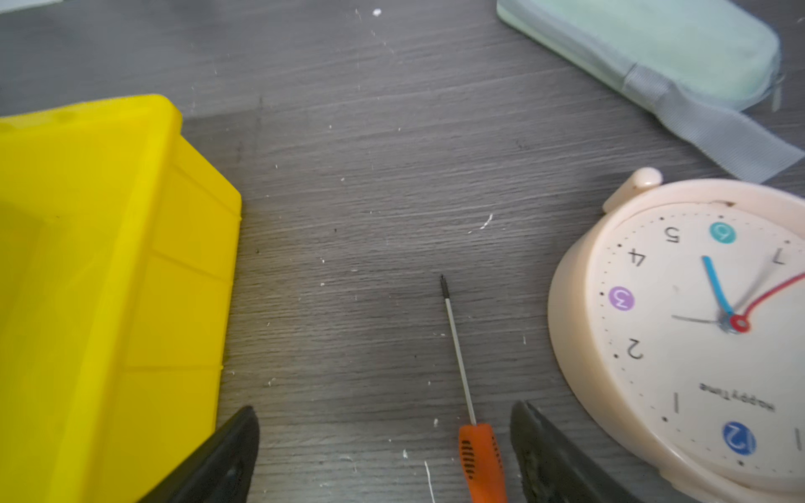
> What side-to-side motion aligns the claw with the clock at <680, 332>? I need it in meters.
right by 0.125m
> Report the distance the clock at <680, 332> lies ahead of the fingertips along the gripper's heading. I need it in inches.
1.2in
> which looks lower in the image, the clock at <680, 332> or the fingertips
the fingertips
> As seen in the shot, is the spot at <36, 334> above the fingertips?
yes
